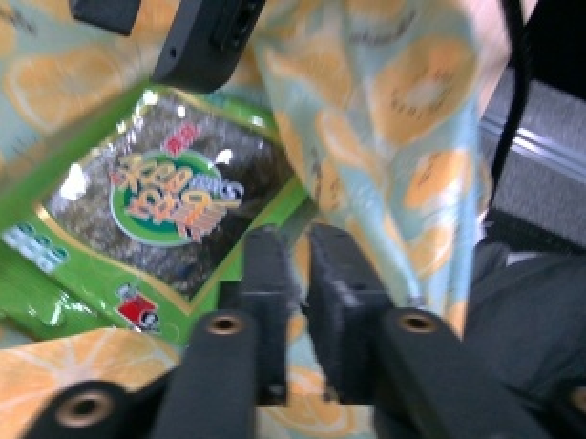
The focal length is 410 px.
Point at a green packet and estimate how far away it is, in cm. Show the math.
Location: (102, 247)
Endpoints: (26, 329), (265, 111)
Span in the image = √((265 − 26)² + (329 − 111)²) = 323 px
Physical span ≈ 14.0 cm
Depth = focal length × physical span / span in the image = 410 × 14.0 / 323 = 17.8 cm
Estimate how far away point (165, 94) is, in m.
0.21
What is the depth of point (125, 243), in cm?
16.6
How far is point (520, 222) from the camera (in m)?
0.41
